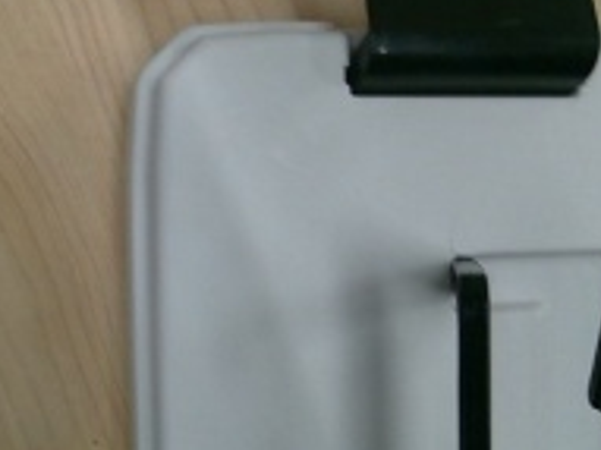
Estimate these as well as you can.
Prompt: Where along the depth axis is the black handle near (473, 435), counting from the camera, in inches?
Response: Estimated at 7.4 inches.

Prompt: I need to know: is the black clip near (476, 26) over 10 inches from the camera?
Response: No

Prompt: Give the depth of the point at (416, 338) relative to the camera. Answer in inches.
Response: It's 7.6 inches away.

